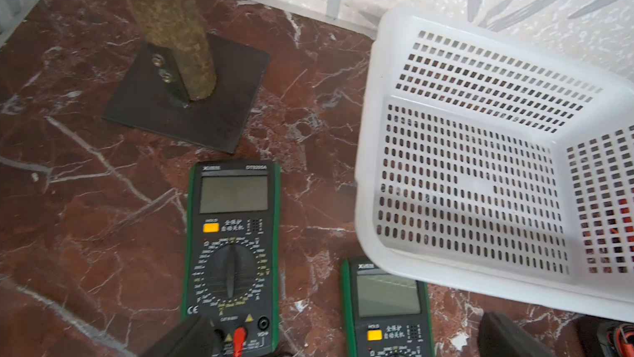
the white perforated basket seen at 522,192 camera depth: 14.7 in
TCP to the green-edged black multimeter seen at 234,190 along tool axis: 7.0 in
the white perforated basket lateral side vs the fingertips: Right
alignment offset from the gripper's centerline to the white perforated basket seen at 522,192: Right 9.4 in, down 4.2 in
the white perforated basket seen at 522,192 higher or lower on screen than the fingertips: Higher
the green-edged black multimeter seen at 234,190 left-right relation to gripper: Left
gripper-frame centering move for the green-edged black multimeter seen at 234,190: Left 4.3 in, down 2.2 in
